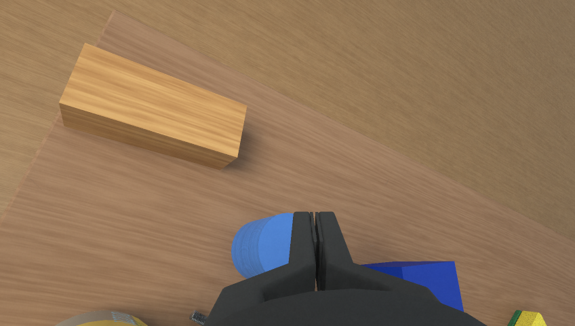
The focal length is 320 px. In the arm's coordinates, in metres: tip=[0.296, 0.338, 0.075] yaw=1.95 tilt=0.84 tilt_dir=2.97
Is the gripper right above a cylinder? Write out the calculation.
Cylinder: pixel (262, 244)
Where the gripper would land if lowered straight down: (218, 247)
Gap right in the image ≈ 0.012 m
Gap up in the image ≈ 0.000 m
Image right, in the arm's axes = (cos(yaw), sin(yaw)) = (cos(1.95), sin(1.95)) = (-0.370, 0.929)
Image up, in the arm's axes = (-sin(yaw), cos(yaw)) = (-0.929, -0.370)
Move = gap right * image right + gap up * image up = 0.012 * (-0.370, 0.929) + 0.000 * (-0.929, -0.370) = (-0.004, 0.011) m
Target = tip + move = (0.296, 0.338) + (-0.004, 0.011) = (0.292, 0.349) m
Distance to move = sqrt((-0.004)^2 + 0.011^2) = 0.012 m
Lined up (within 0.02 m)? 0.012 < 0.02, so yes
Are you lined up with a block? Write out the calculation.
Block: pixel (150, 110)
Where the gripper would land if lowered straight down: (218, 247)
Gap right in the image ≈ -0.058 m
Gap up in the image ≈ 0.075 m
Image right, in the arm's axes = (cos(yaw), sin(yaw)) = (cos(1.95), sin(1.95)) = (-0.370, 0.929)
Image up, in the arm's axes = (-sin(yaw), cos(yaw)) = (-0.929, -0.370)
Move = gap right * image right + gap up * image up = -0.058 * (-0.370, 0.929) + 0.075 * (-0.929, -0.370) = (-0.048, -0.082) m
Target = tip + move = (0.296, 0.338) + (-0.048, -0.082) = (0.248, 0.256) m
Distance to move = sqrt((-0.048)^2 + (-0.082)^2) = 0.095 m
Lined up (within 0.02 m)? 0.095 >= 0.02, so no
